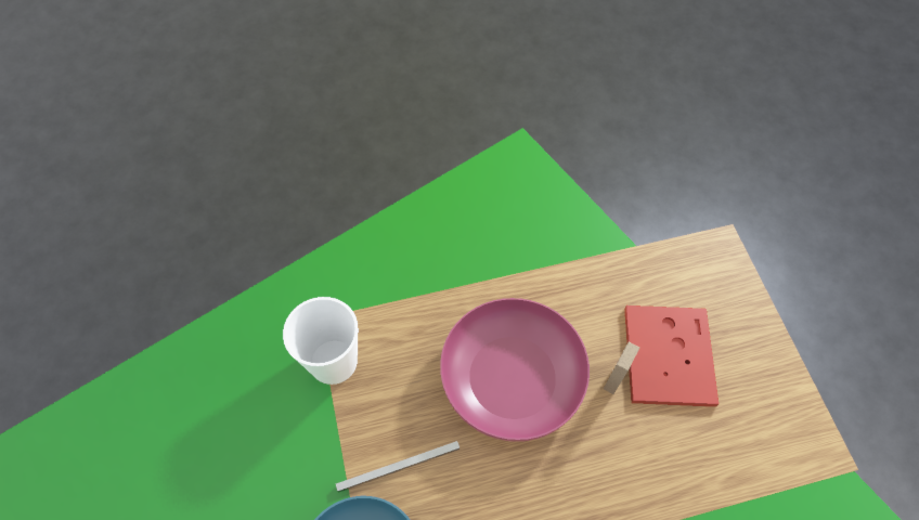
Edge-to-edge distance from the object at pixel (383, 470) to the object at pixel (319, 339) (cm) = 12
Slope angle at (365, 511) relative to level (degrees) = 36
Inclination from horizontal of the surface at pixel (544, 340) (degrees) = 27
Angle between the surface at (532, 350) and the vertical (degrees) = 89
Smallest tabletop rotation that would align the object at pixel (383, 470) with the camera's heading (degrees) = 70
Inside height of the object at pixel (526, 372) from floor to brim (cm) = 4
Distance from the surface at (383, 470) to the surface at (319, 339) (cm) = 18
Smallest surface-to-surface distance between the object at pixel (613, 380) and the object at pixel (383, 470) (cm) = 19
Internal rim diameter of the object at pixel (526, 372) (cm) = 17
